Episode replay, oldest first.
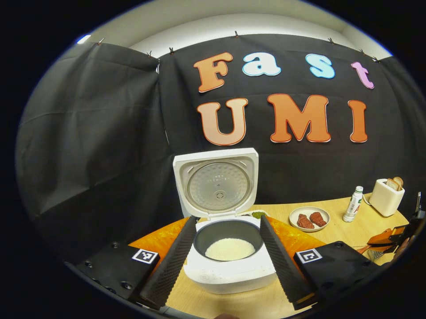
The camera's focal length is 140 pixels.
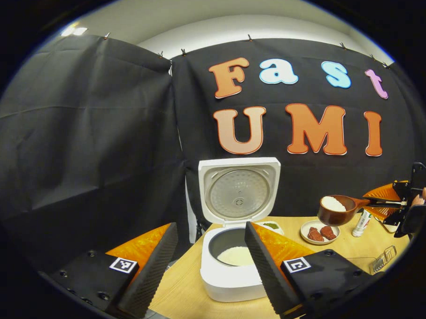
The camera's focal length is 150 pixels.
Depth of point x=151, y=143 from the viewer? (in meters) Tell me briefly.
Estimated at 0.826 metres.
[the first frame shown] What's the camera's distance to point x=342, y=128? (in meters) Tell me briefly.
Looks like 0.525 metres.
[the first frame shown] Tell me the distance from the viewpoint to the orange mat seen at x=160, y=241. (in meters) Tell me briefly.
Around 0.090 metres.
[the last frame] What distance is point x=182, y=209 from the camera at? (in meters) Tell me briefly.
Its depth is about 1.070 metres.
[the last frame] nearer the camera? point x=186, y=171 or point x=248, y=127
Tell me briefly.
That's point x=248, y=127.
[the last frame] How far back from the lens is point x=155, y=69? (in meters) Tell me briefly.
Depth: 0.880 metres.
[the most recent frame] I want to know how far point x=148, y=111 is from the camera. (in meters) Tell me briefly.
Its depth is about 0.807 metres.
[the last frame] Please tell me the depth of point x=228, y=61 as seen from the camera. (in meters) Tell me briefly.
That's 0.845 metres.
